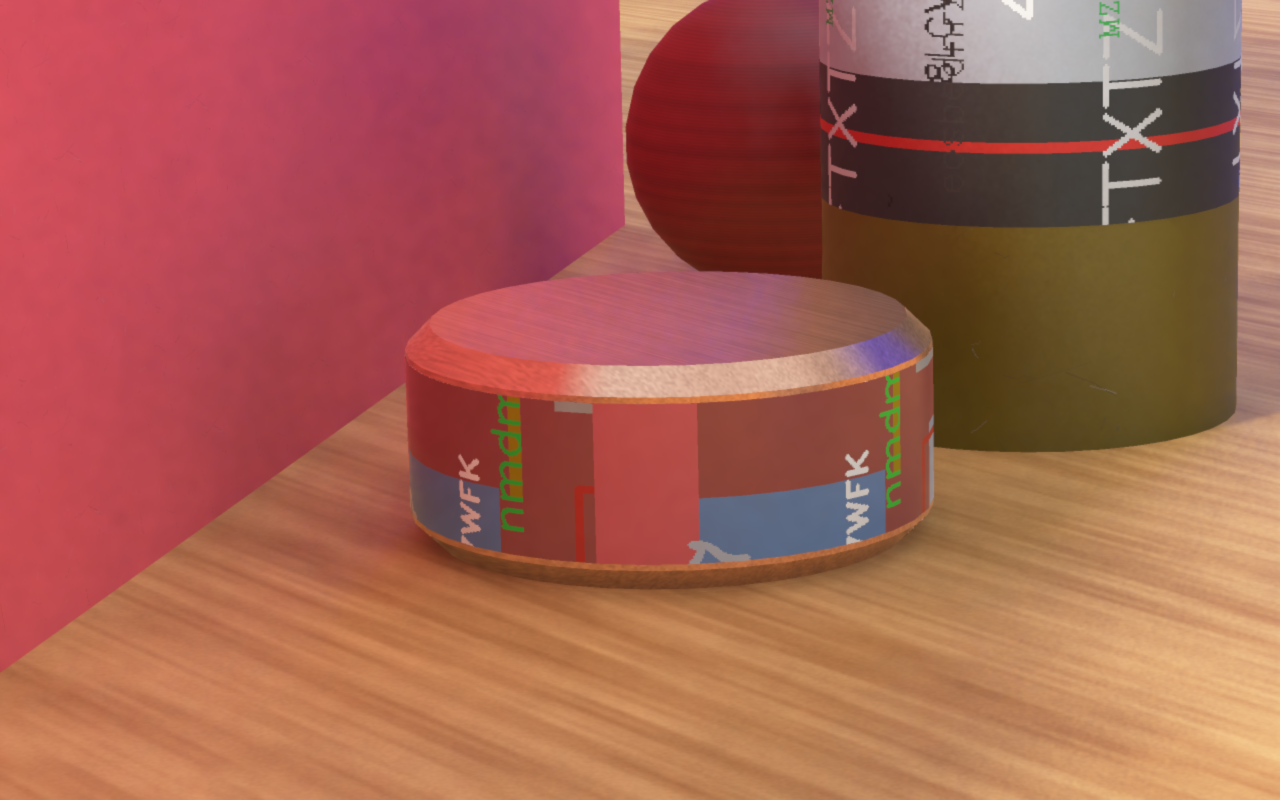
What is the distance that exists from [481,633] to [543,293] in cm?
8.9

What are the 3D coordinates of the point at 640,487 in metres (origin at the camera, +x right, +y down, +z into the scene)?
(0.000, 0.013, 0.552)

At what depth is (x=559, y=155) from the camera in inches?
32.15

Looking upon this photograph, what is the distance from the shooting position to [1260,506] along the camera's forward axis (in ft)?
1.972

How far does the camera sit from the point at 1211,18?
2.095 feet

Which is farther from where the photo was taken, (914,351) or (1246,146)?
(1246,146)

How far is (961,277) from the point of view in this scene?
638mm

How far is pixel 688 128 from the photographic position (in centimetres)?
75.6

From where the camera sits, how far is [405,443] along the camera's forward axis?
0.659m

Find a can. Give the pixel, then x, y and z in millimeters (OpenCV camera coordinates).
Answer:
(670, 428), at (5, 4, 550)

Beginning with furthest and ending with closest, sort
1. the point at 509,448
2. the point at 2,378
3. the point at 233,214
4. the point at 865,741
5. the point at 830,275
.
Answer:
1. the point at 830,275
2. the point at 233,214
3. the point at 509,448
4. the point at 2,378
5. the point at 865,741

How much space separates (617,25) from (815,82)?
0.403 ft

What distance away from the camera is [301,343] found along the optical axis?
0.649m

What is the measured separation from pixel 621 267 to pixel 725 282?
0.208 meters

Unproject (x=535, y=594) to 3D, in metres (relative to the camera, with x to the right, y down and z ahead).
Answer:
(-0.016, 0.030, 0.559)

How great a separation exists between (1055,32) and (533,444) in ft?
0.430

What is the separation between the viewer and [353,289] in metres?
0.677

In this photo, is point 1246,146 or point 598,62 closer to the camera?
point 598,62
